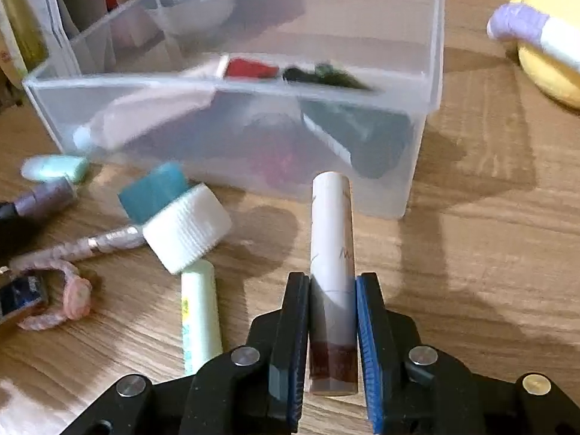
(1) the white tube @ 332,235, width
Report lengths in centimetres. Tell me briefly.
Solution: Edge to edge, the white tube @ 332,235 spans 1.3 cm.
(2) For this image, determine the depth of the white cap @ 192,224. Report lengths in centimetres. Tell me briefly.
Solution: Relative to the camera, the white cap @ 192,224 sits at a depth of 15.1 cm.
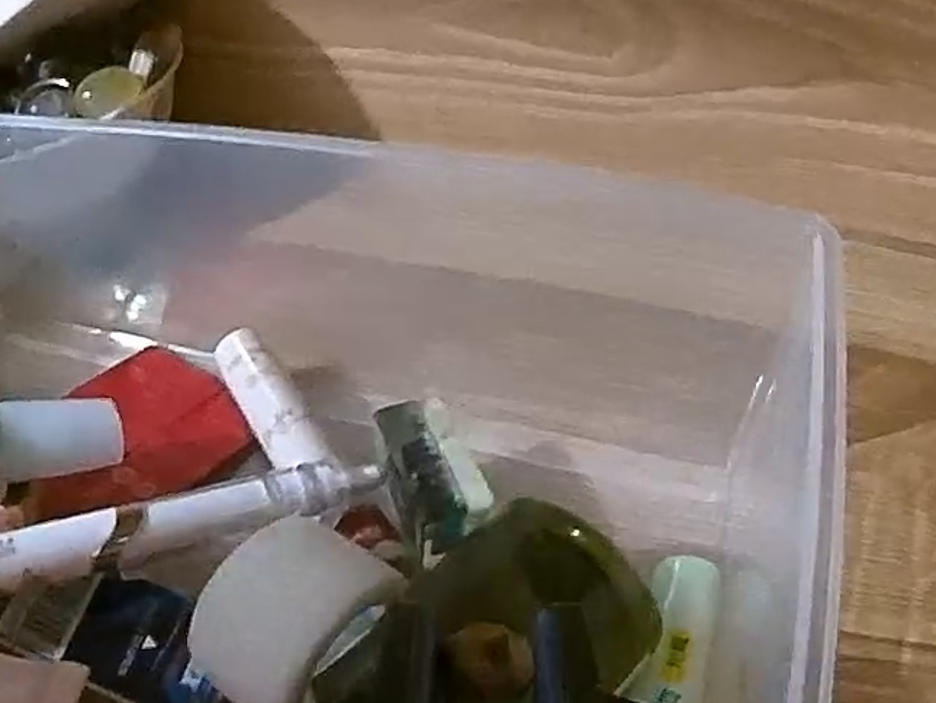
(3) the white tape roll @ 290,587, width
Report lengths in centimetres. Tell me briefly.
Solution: Edge to edge, the white tape roll @ 290,587 spans 3.5 cm.
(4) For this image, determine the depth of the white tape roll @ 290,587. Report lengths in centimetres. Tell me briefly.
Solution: Relative to the camera, the white tape roll @ 290,587 sits at a depth of 15.1 cm.
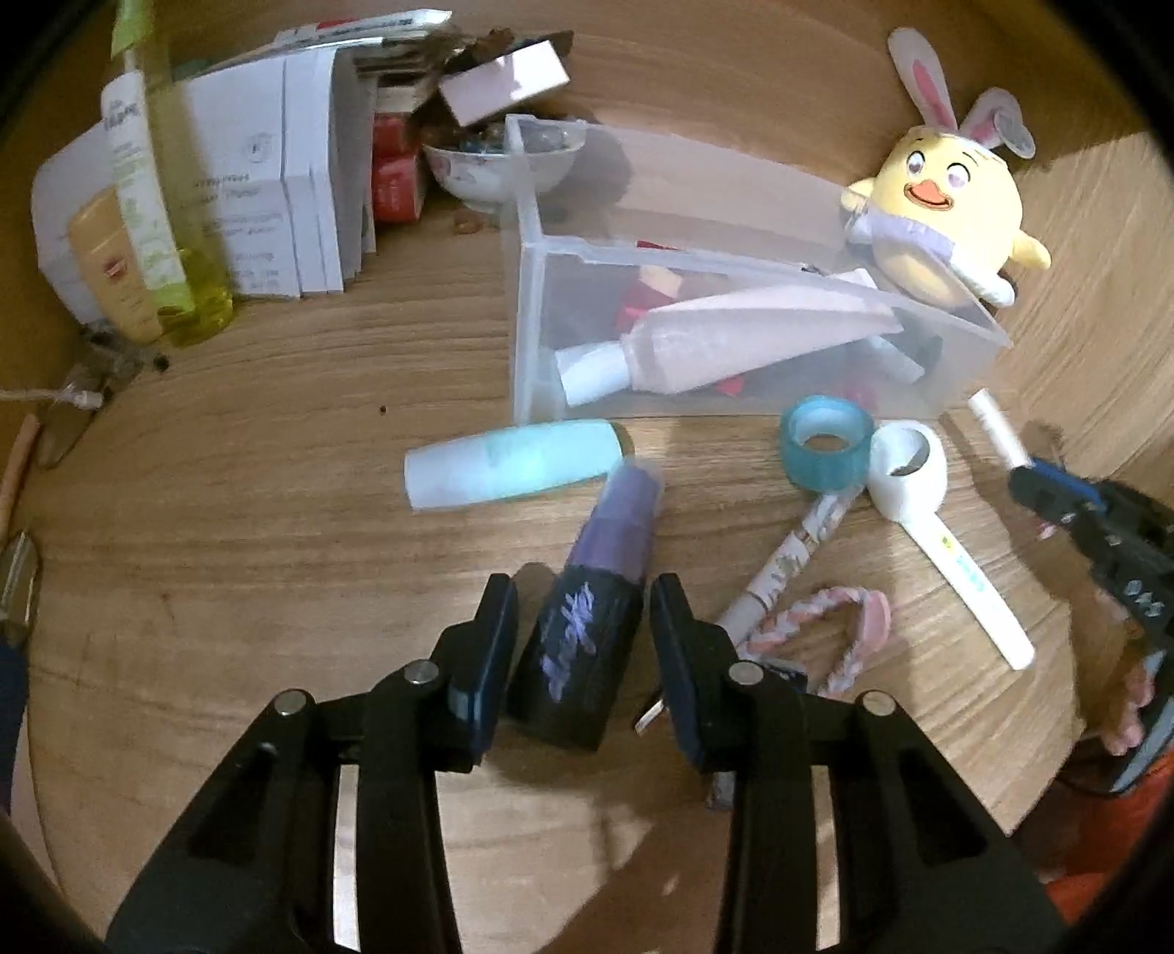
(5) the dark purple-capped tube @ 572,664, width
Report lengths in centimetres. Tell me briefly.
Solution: Edge to edge, the dark purple-capped tube @ 572,664 spans 2.4 cm.
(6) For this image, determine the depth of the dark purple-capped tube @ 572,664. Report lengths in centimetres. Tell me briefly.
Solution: Relative to the camera, the dark purple-capped tube @ 572,664 sits at a depth of 9.7 cm.
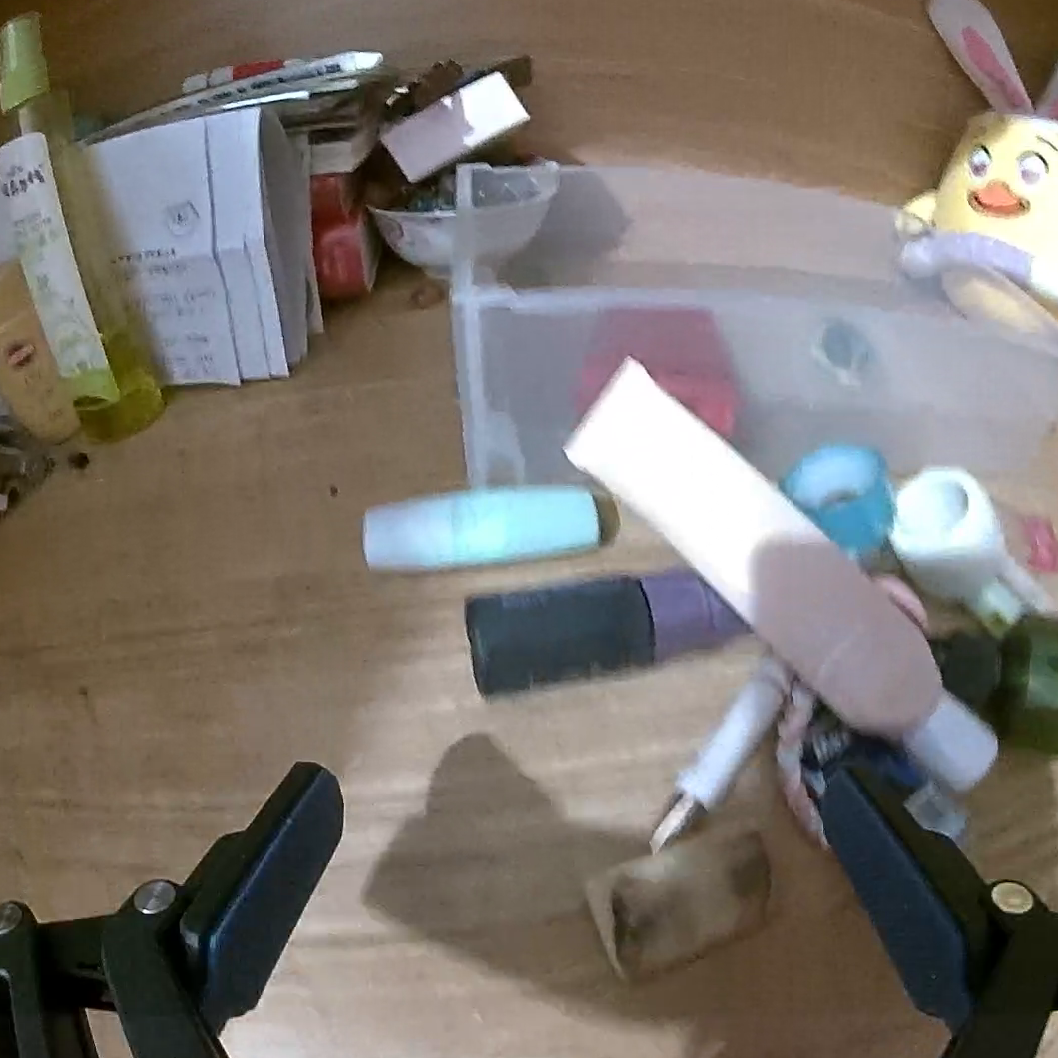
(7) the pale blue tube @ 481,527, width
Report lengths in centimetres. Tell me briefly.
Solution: Edge to edge, the pale blue tube @ 481,527 spans 2.4 cm.
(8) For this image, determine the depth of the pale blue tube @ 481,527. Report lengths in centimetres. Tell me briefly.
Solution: Relative to the camera, the pale blue tube @ 481,527 sits at a depth of 18.1 cm.
